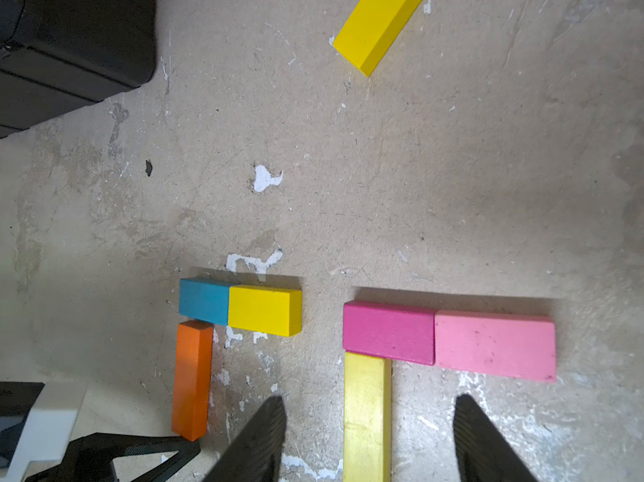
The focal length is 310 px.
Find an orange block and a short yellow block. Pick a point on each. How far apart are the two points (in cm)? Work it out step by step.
Orange block: pixel (193, 377), depth ≈ 26.1 cm
Short yellow block: pixel (263, 311), depth ≈ 23.0 cm
Gap across the image ≈ 9.2 cm
Depth gap = 26.1 - 23.0 = 3.1 cm
Distance = √(gap across the image² + depth gap²) = √(9.2² + 3.1²) = 9.7 cm
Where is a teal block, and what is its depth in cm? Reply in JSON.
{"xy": [204, 301], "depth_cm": 25.7}
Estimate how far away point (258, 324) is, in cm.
23.3
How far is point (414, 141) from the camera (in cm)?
20.2
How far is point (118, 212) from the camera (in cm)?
33.7
